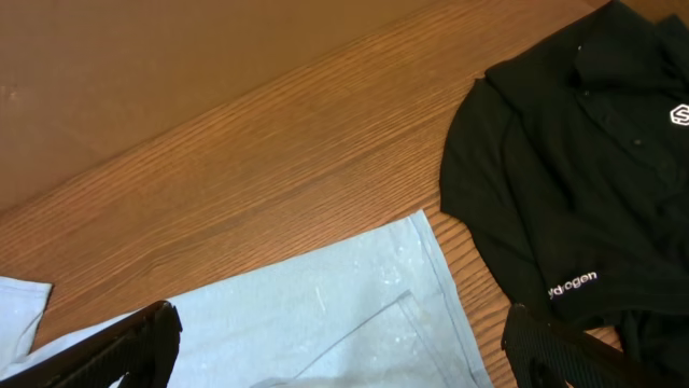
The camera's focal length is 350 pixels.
Measure the gap from the fingertips to the fabric at <342, 317>. (in mm) Roughly is fine.
256mm
